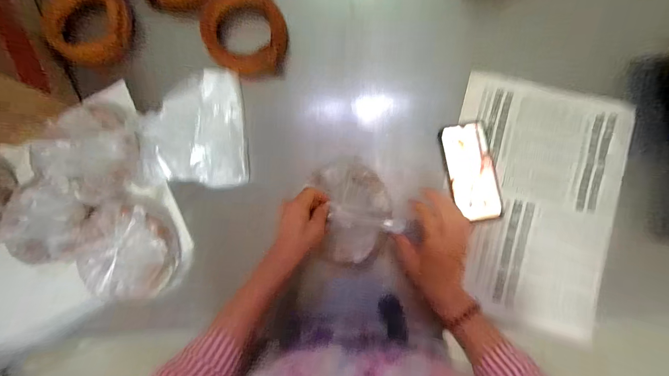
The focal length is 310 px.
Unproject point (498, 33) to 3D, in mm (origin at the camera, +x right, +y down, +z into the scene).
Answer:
(436, -411, 827)

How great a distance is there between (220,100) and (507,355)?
1.922 ft

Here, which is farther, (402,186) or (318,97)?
(318,97)

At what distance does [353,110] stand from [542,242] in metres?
0.430

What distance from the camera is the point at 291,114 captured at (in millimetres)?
642

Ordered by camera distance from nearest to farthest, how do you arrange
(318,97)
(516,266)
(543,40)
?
(516,266) → (318,97) → (543,40)

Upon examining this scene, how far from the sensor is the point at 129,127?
21.31 inches

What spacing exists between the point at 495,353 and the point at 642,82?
0.559 m

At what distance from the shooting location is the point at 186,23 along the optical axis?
0.657 metres

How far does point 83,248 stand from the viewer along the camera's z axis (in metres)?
0.520

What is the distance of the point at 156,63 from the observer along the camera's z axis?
0.640 metres

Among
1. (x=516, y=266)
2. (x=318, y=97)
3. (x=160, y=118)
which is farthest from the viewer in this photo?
(x=318, y=97)

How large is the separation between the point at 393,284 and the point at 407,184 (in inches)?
6.68

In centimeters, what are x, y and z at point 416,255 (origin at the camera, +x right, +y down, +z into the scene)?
(11.2, 9.2, 42.6)

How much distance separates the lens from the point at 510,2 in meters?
0.778

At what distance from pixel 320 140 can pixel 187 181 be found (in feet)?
0.912

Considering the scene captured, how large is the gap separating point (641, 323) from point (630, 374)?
105mm

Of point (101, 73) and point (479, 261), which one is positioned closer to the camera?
point (479, 261)

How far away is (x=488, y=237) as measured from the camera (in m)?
0.518

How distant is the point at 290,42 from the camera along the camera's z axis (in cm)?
59.1

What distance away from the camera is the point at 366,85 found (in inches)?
26.04

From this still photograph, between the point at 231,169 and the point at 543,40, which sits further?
the point at 543,40

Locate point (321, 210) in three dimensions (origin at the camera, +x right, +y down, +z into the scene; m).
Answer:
(-0.019, 0.033, 0.457)
